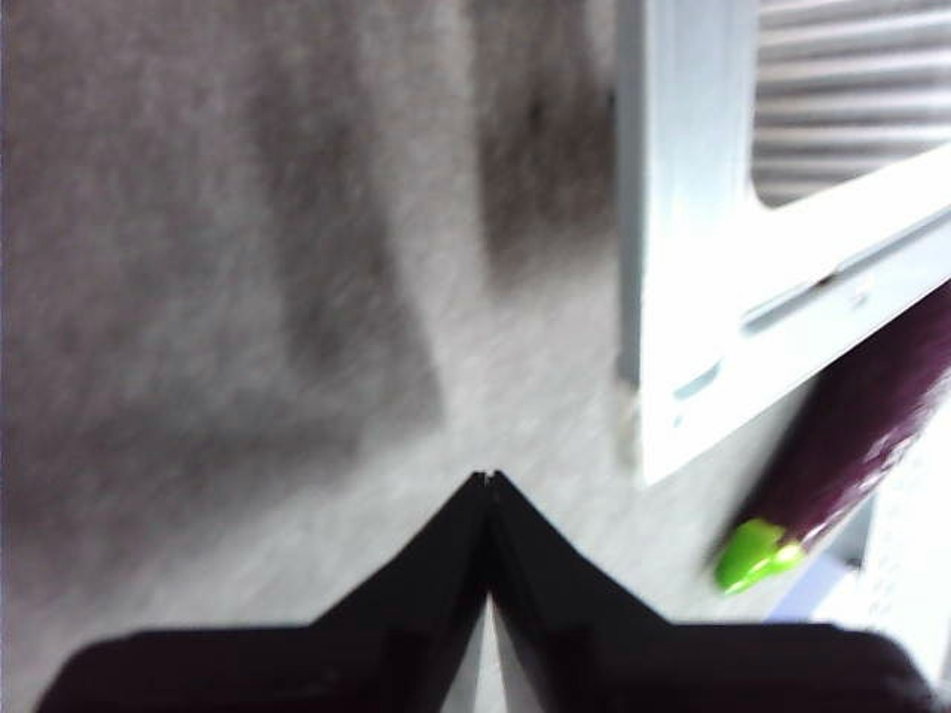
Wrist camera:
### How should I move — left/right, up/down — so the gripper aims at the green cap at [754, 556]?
Correction is 100 mm to the right and 89 mm down.

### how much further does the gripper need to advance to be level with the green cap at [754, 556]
About 109 mm.

